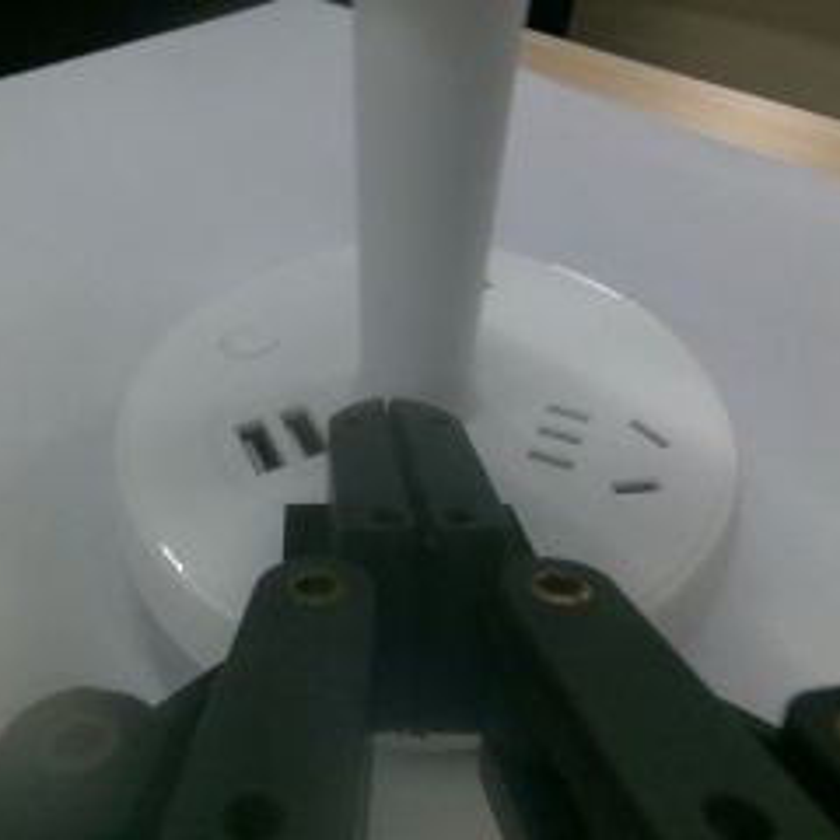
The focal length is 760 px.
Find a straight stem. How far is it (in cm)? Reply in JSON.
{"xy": [428, 194], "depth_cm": 10.6}
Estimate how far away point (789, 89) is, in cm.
120.4
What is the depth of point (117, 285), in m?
0.231
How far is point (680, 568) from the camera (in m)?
0.113
